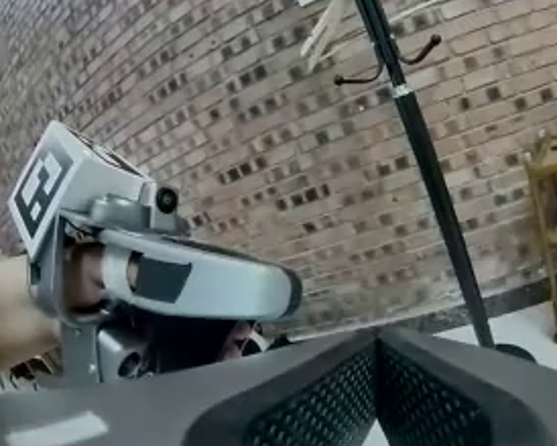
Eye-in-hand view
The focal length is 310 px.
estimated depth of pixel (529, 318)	85.7 cm
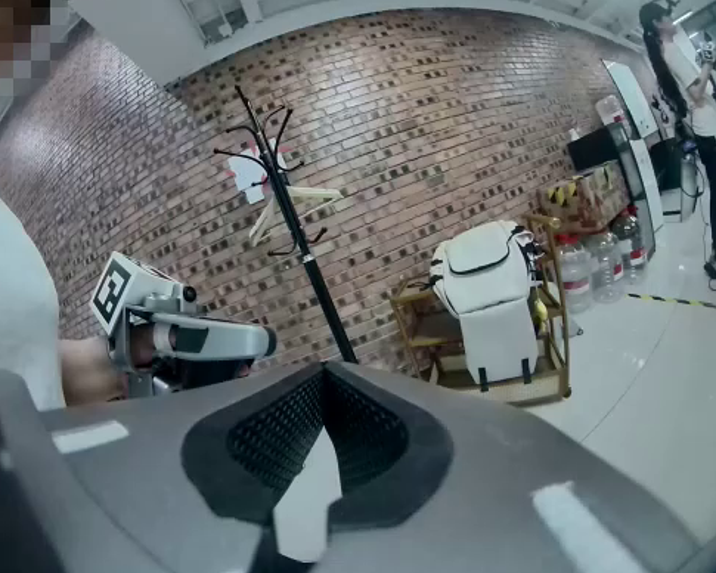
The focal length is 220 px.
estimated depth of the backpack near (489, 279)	73.7 cm
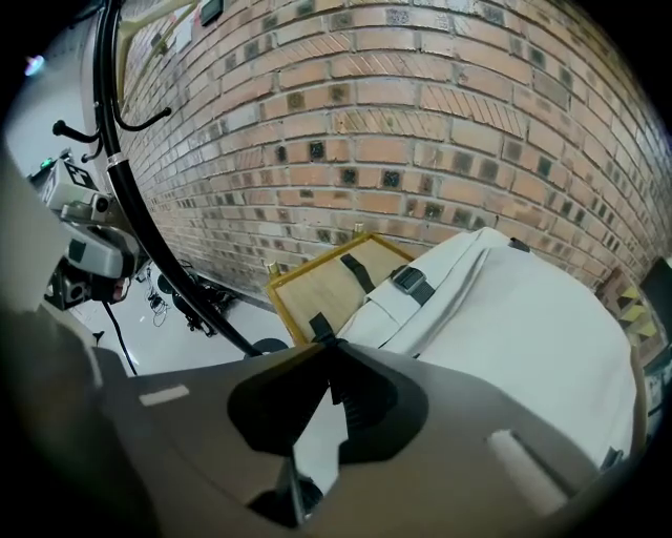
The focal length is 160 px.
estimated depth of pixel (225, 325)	45.5 cm
